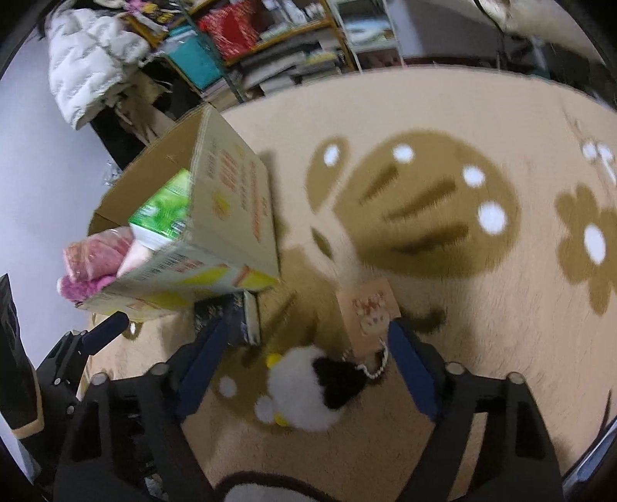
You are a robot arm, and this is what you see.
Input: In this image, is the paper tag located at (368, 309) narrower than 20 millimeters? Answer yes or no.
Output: No
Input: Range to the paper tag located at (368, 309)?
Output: 159 millimeters
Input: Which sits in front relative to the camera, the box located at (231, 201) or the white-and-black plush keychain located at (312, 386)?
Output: The white-and-black plush keychain
